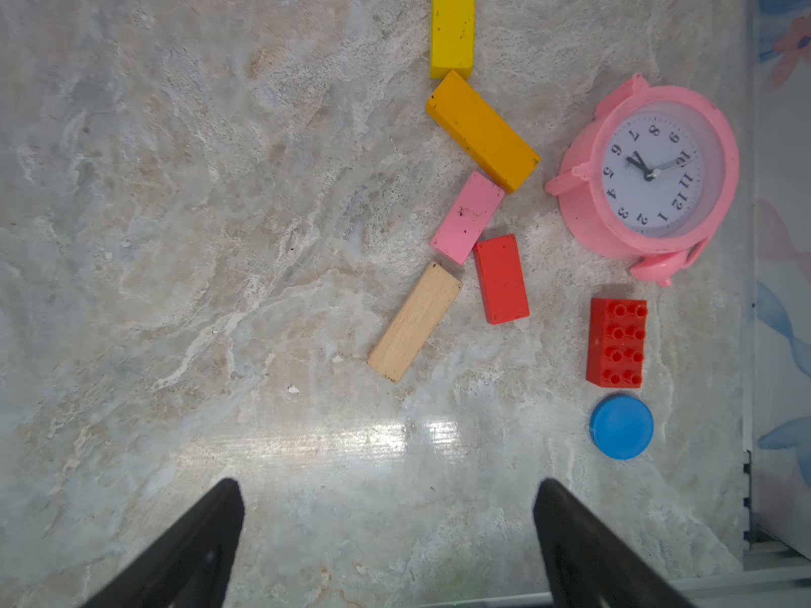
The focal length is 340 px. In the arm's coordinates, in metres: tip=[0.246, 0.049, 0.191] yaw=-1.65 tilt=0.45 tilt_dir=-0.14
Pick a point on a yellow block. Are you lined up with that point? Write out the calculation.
Yellow block: at (452, 37)
Spot straight below the gripper: (387, 369)
Offset right in the picture ≈ 0.047 m
Offset up in the picture ≈ 0.232 m
Picture right, in the arm's axes = (cos(yaw), sin(yaw)) = (cos(-1.65), sin(-1.65)) = (-0.079, -0.997)
Picture up, in the arm's axes = (-sin(yaw), cos(yaw)) = (0.997, -0.079)
Move = offset right × picture right + offset up × picture up = 0.047 × (-0.079, -0.997) + 0.232 × (0.997, -0.079) = (0.228, -0.065) m
Goal = tip + move = (0.246, 0.049) + (0.228, -0.065) = (0.474, -0.016) m
Length of the move = √(0.228² + (-0.065)²) = 0.237 m
Lined up (within 0.02 m)? 0.237 ≥ 0.02, so no
